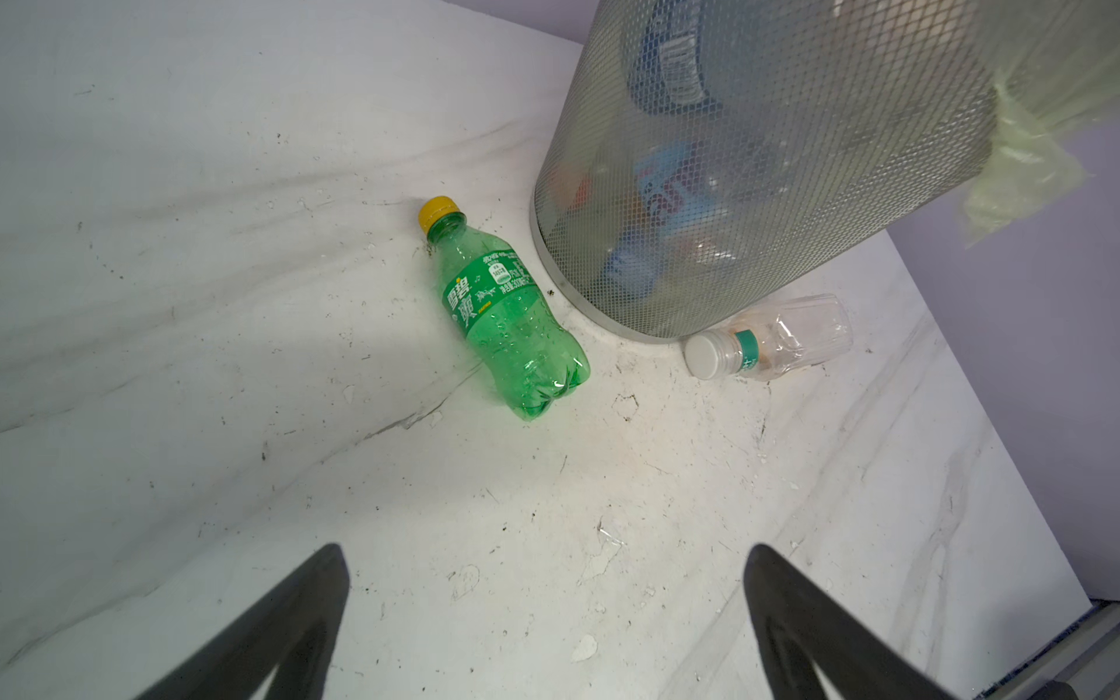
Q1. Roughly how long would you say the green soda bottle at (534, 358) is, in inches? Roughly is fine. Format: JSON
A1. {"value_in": 6}

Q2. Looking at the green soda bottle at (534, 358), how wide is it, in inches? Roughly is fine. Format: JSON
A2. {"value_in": 2}

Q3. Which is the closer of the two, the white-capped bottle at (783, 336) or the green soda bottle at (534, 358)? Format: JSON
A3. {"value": "green soda bottle"}

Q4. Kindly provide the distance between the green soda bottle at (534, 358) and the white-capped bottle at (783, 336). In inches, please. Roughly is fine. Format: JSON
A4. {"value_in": 10}

